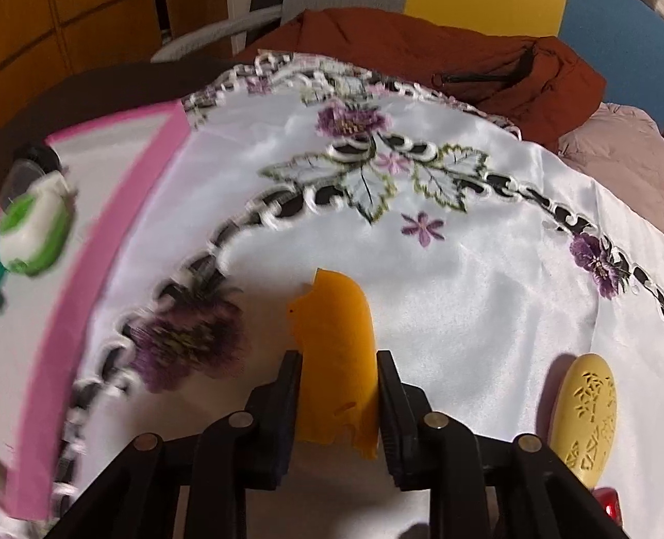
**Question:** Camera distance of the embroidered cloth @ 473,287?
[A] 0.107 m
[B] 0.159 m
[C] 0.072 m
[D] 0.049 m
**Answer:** [B] 0.159 m

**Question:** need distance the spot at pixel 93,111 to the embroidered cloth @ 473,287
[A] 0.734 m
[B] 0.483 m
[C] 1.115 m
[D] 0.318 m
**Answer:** [B] 0.483 m

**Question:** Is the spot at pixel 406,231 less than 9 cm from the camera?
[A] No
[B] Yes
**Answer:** [A] No

